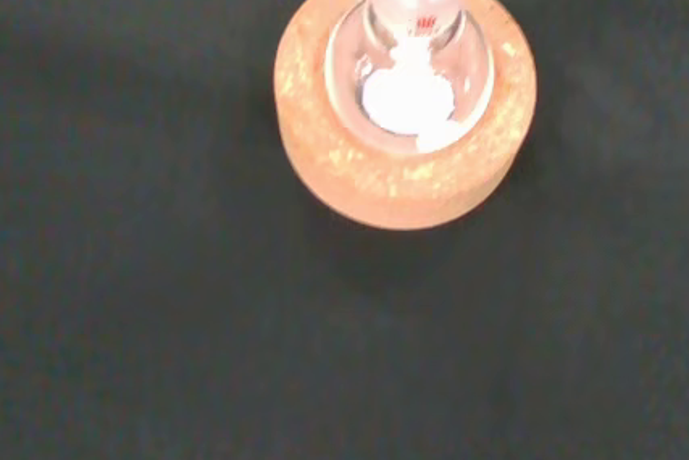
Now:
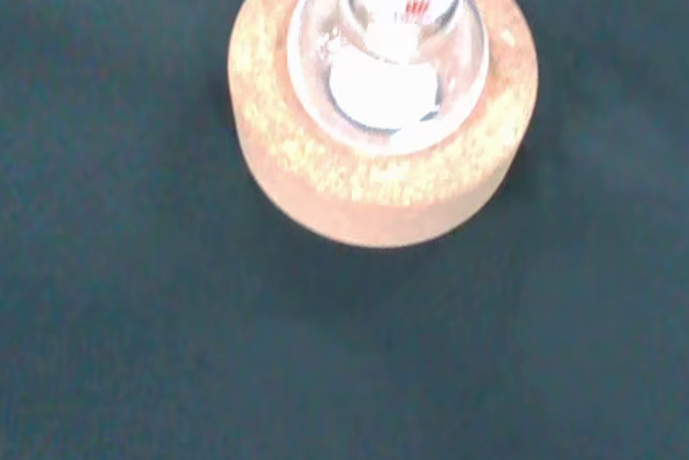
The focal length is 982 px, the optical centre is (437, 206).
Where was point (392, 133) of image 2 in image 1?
[417, 137]
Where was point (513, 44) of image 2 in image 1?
[513, 54]
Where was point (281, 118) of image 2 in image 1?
[324, 132]
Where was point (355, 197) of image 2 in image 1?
[392, 194]
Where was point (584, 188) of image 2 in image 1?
[581, 168]
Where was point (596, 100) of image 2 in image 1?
[586, 92]
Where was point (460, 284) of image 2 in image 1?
[482, 259]
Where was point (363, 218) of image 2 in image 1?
[398, 211]
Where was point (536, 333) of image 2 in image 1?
[549, 295]
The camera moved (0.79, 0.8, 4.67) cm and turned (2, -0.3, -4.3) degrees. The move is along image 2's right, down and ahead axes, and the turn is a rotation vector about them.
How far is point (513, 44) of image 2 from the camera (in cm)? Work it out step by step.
In image 1: (513, 54)
Lens distortion: small
Corrected for the turn = (513, 54) rotated by (-2, 0.3, 4.3) degrees = (528, 95)
Disparity in y = 95 - 44 = 51 px
Pixels from centre = 95 - 206 = -111 px
Depth = (focal length · move down - pixels from centre · move ahead) / disparity = (982 · 0.8 - (-111) · 4.67) / 51 = (785.6 - (-518.37)) / 51 = 1303.97 / 51 = 25.6 cm
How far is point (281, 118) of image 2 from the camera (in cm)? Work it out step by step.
In image 1: (324, 132)
Lens distortion: small
Corrected for the turn = (324, 132) rotated by (-2, 0.3, 4.3) degrees = (334, 158)
Disparity in x = 334 - 281 = 53 px
Pixels from centre = 334 - 437 = -103 px
Depth = (focal length · move right - pixels from centre · move ahead) / disparity = (982 · 0.79 - (-103) · 4.67) / 53 = (775.78 - (-481.01)) / 53 = 1256.79 / 53 = 23.7 cm
